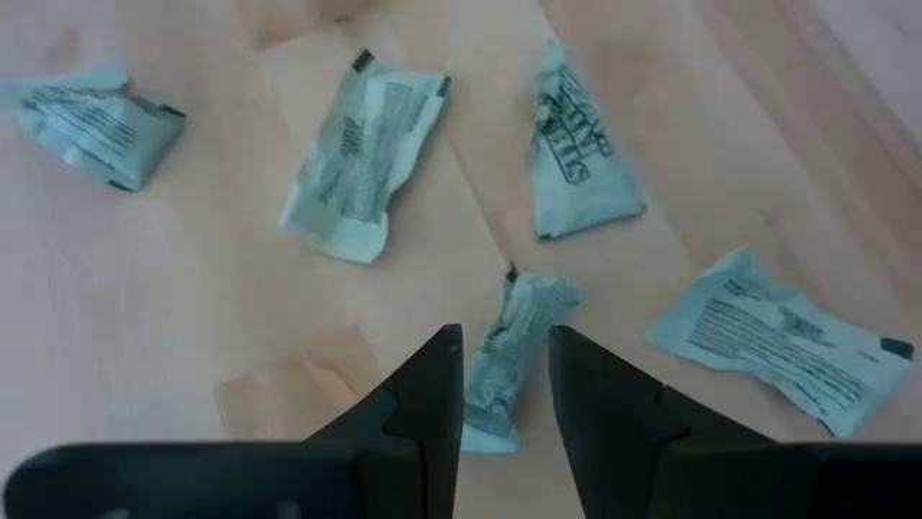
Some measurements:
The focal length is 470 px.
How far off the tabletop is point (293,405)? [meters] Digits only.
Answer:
0.000
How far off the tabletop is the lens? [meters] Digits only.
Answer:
0.128
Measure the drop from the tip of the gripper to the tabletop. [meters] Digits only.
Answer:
0.016
